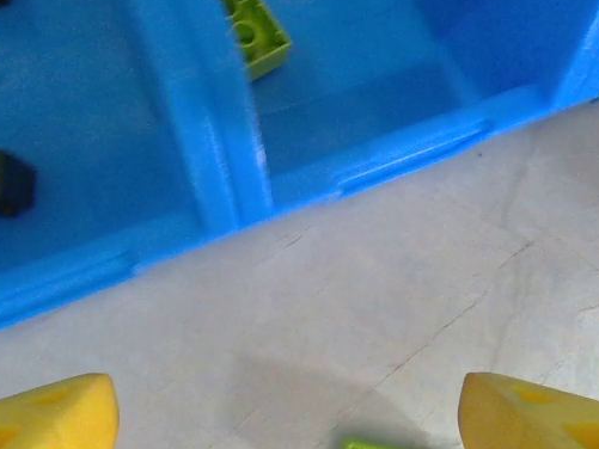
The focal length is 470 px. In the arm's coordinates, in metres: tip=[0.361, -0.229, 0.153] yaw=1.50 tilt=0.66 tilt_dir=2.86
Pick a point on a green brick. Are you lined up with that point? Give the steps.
Green brick: pixel (245, 8)
Going straight down, the gripper lands at: (239, 350)
Error right in the image: about -0.001 m
Error up in the image: about 0.157 m
Image right, in the arm's axes = (cos(yaw), sin(yaw)) = (cos(1.50), sin(1.50)) = (0.071, 0.997)
Image up, in the arm's axes = (-sin(yaw), cos(yaw)) = (-0.997, 0.071)
Move = error right * image right + error up * image up = -0.001 * (0.071, 0.997) + 0.157 * (-0.997, 0.071) = (-0.157, 0.010) m
Goal = tip + move = (0.361, -0.229) + (-0.157, 0.010) = (0.204, -0.219) m
Length of the move = sqrt((-0.157)^2 + 0.010^2) = 0.157 m
Lined up (within 0.02 m)? 0.157 >= 0.02, so no
